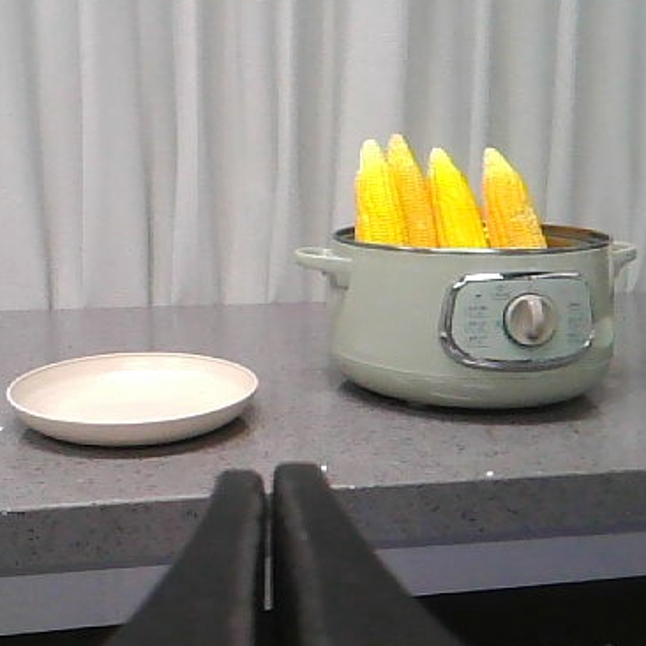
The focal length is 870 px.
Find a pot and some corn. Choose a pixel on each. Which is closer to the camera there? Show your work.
Pot: pixel (472, 322), depth: about 66.1 cm
Corn: pixel (445, 196), depth: about 84.6 cm
Comparison: 66.1 < 84.6
Closer: pot
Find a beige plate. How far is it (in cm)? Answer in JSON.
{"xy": [133, 399], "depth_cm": 72.5}
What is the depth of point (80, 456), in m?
0.62
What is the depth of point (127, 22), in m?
1.09
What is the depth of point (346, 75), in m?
1.15
